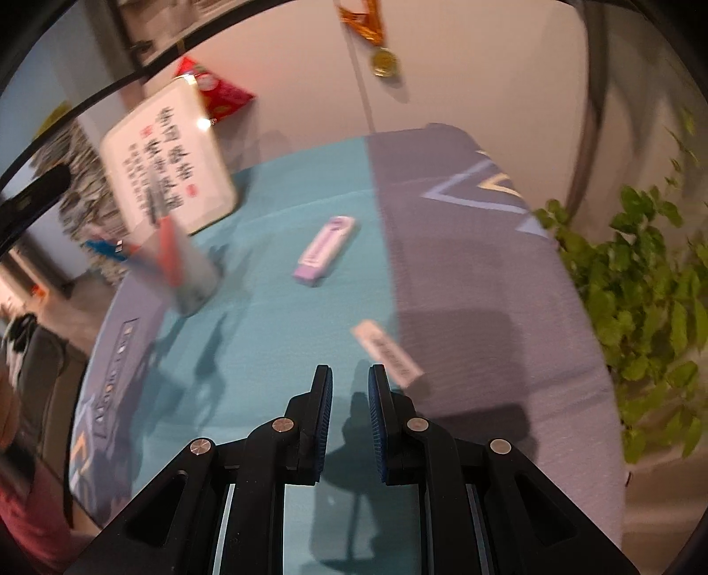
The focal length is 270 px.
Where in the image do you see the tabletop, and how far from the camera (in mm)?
(275, 336), 208 mm

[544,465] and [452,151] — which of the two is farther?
[452,151]

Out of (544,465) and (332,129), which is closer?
(544,465)

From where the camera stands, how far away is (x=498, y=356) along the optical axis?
0.512 feet

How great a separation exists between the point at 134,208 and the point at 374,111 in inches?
19.69

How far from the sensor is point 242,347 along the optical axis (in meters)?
0.209

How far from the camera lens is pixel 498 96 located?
39.4 centimetres

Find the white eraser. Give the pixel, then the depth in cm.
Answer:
(387, 351), 16.9 cm

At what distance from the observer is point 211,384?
7.68 inches

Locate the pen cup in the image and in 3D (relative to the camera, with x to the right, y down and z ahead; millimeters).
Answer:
(190, 274), at (-153, -26, 227)

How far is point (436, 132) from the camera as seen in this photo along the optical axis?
0.354 metres

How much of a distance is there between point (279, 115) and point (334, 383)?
593mm

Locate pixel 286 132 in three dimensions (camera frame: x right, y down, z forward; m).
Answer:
(-0.151, -0.395, 0.534)

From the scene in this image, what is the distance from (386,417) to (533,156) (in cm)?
71.7

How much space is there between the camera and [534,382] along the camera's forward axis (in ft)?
0.453

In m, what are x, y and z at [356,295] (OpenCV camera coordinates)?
(0.004, -0.005, 0.212)

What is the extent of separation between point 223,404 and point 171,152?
1.124 feet

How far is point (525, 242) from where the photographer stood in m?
0.200

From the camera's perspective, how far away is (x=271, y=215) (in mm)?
310

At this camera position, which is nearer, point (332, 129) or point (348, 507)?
point (348, 507)
